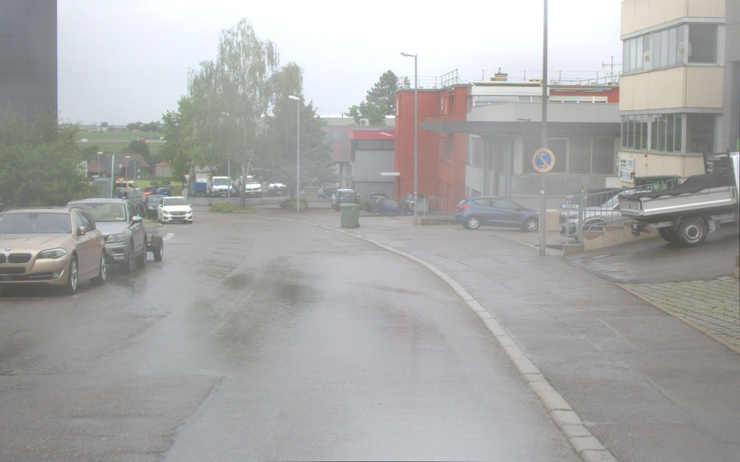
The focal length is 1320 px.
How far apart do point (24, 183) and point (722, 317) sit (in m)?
24.6

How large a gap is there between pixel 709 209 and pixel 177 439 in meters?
22.9

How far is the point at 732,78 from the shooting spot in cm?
4789

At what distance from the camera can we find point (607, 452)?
822 centimetres

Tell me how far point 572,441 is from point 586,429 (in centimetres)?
36

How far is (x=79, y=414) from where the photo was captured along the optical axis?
30.7ft

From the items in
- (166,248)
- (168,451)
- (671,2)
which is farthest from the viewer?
(671,2)

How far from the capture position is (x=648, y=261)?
1099 inches

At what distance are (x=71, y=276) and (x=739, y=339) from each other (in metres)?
11.6

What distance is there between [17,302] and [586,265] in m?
13.0

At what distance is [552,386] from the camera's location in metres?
10.9

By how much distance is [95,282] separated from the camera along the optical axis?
24526 millimetres

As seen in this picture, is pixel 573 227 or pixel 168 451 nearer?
pixel 168 451

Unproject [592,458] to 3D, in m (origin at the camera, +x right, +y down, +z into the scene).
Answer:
(1.36, 1.40, 8.00)

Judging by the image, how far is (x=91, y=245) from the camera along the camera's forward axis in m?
21.6

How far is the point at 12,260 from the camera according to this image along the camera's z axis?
2116 cm

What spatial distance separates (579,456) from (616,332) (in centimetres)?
642

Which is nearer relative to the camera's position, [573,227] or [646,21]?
[573,227]

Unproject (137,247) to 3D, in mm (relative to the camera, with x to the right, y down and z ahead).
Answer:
(-4866, 445, 27974)

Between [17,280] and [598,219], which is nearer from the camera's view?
[17,280]

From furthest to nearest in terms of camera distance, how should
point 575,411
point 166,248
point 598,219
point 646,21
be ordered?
1. point 646,21
2. point 598,219
3. point 166,248
4. point 575,411

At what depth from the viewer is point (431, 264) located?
29427 millimetres

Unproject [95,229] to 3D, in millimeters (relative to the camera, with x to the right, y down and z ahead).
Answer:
(-4723, 50, 22888)
